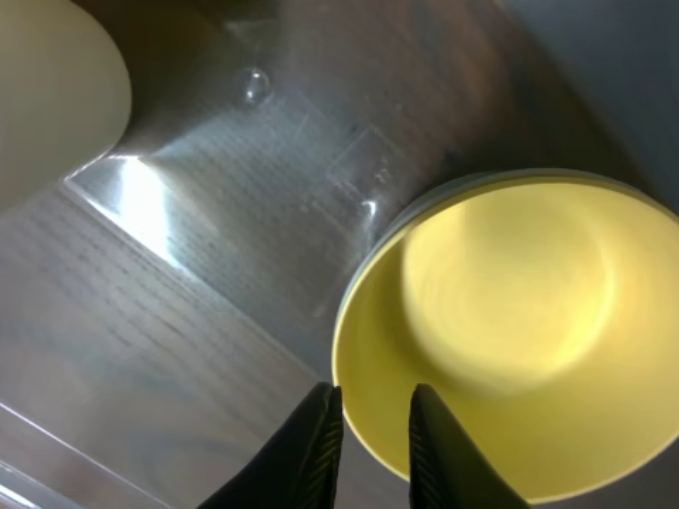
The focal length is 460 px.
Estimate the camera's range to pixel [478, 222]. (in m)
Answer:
0.176 m.
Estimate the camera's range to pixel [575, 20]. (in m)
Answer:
0.155 m.
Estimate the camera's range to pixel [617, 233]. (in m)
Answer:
0.162 m.
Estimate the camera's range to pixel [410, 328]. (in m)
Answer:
0.192 m.
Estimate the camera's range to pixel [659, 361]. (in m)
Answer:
0.158 m.
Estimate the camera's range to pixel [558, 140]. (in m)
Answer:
0.170 m.
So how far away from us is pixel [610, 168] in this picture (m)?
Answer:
0.173 m.
